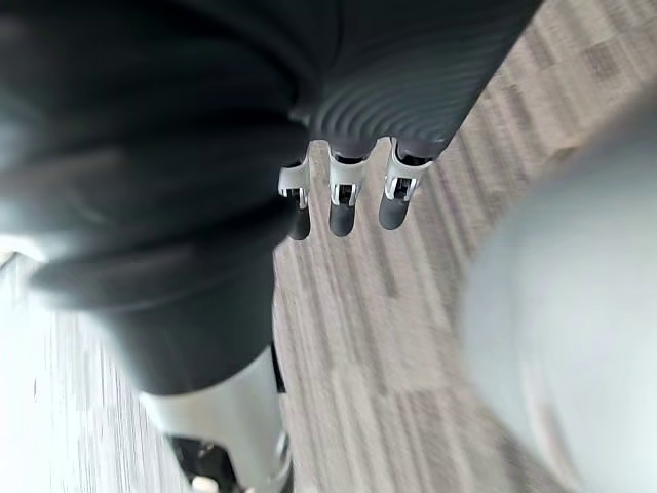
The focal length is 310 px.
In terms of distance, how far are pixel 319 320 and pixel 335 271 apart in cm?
12.3

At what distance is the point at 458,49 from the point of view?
6.4 cm

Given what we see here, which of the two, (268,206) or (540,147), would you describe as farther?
(540,147)

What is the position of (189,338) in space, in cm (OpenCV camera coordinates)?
(-2.3, 1.4, 5.5)

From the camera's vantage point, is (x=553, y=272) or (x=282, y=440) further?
(x=553, y=272)

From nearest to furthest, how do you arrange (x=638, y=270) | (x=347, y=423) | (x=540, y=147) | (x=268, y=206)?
(x=268, y=206) < (x=638, y=270) < (x=540, y=147) < (x=347, y=423)

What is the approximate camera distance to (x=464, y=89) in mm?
77

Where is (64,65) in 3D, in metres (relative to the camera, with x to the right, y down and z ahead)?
(-0.032, -0.024, 0.038)

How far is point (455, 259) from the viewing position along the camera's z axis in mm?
591

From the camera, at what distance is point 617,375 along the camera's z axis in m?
0.14

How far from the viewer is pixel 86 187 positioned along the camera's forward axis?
43 mm

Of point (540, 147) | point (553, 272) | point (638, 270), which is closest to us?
point (638, 270)

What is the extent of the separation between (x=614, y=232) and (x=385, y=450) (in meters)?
0.63

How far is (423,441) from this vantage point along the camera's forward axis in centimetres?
59.3

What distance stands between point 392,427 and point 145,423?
0.85 m

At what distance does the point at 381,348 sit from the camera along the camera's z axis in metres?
0.65

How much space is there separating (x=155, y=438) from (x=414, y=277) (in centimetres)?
96.4

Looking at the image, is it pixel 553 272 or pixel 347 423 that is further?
pixel 347 423

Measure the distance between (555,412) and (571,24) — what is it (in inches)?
26.85

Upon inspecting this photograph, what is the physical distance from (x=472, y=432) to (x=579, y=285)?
51.4 centimetres

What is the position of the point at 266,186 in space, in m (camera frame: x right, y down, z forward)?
(-0.011, -0.014, 0.060)

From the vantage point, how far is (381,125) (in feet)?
0.28

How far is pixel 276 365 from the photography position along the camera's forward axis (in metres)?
0.11
